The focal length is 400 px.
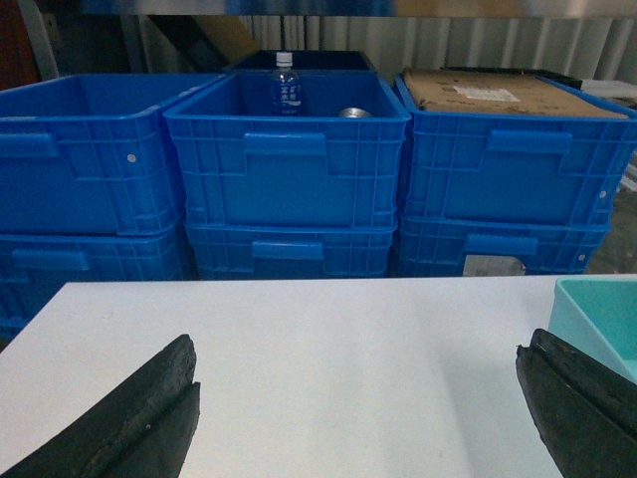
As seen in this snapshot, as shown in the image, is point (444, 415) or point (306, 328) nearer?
point (444, 415)

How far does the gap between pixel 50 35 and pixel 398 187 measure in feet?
2.625

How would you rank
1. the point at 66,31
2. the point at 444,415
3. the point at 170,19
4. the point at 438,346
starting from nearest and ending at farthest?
the point at 444,415, the point at 438,346, the point at 66,31, the point at 170,19

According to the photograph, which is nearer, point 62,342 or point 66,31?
point 62,342

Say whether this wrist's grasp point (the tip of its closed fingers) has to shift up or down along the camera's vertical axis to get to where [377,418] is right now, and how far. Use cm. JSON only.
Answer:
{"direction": "down", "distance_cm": 13.2}

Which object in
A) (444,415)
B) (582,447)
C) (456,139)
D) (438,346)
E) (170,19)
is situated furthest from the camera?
(170,19)

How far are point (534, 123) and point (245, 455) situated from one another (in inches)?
20.41

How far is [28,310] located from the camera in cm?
61.9

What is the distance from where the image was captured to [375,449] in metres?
0.342

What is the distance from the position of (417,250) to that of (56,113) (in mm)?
681

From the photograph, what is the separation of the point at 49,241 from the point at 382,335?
46.7 cm

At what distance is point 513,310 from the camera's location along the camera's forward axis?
50.7cm

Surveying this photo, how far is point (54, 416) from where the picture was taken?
0.373m

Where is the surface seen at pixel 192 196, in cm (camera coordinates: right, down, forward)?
(-18.9, -7.5, 56.0)

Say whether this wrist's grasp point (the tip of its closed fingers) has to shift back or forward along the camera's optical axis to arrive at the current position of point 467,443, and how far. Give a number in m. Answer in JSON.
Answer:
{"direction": "forward", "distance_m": 0.246}

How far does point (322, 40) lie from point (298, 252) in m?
1.589

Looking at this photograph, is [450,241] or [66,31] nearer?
[450,241]

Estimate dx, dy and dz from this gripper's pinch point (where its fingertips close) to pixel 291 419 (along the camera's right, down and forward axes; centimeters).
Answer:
(-4.3, 13.3, 26.8)

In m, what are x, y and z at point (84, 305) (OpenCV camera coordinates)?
(-0.312, 0.071, 0.512)

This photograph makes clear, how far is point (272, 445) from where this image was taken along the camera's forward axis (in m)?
0.345

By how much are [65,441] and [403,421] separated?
0.344m

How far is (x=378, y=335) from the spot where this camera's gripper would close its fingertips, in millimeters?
378

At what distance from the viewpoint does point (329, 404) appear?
38.1cm

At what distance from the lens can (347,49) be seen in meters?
1.869

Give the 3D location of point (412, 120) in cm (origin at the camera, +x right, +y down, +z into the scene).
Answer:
(11.5, -17.6, 54.5)

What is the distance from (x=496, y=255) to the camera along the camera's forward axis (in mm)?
631

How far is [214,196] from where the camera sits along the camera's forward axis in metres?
0.559
